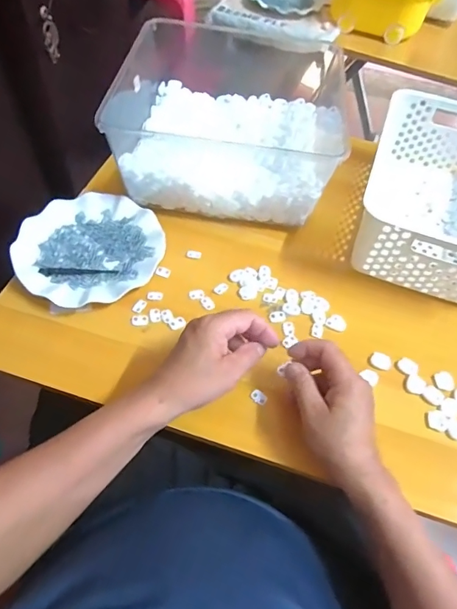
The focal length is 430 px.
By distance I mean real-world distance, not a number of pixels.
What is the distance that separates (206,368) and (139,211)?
0.981 ft

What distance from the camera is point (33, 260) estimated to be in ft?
1.75

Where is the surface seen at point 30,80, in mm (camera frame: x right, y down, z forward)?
(-364, -413, 793)

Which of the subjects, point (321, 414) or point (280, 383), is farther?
point (280, 383)

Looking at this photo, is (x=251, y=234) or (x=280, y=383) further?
(x=251, y=234)

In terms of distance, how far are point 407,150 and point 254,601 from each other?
0.67 m

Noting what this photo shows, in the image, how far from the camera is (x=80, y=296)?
51.4cm

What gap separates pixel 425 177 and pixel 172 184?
418 mm

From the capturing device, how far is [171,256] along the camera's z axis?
56.9 cm

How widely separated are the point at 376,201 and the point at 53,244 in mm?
477

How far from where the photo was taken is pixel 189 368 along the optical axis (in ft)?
1.24

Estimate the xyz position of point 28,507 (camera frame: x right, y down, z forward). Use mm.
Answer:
(-153, 155, 329)

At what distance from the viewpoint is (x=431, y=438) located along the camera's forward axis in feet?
1.48

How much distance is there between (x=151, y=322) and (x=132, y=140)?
281mm

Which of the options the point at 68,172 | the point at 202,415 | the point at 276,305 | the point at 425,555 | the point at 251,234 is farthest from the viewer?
the point at 68,172

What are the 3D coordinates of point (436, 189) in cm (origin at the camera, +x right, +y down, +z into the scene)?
(33.0, -18.3, 68.3)

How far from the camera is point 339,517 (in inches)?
17.34

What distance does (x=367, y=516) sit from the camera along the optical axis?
362mm

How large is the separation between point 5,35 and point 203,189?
1.537ft

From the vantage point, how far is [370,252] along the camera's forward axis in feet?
1.77

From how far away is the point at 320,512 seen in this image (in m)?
0.45

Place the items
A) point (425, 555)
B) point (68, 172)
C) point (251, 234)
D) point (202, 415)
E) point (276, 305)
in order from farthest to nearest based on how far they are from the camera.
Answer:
point (68, 172) → point (251, 234) → point (276, 305) → point (202, 415) → point (425, 555)

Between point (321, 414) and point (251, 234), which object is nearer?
point (321, 414)
